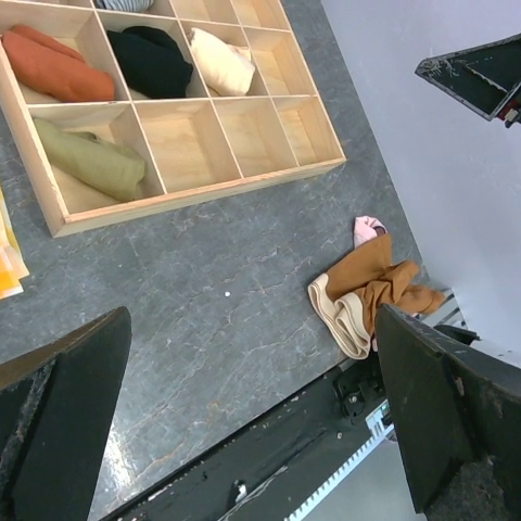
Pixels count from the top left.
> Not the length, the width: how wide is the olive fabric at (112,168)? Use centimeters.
About 4.8 centimeters, judging by the image.
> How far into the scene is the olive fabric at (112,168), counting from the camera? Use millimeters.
428 millimeters from the camera.
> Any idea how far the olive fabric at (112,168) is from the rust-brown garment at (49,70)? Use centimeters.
Looks like 11.2 centimeters.
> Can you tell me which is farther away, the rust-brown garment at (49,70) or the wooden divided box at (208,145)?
I think the wooden divided box.
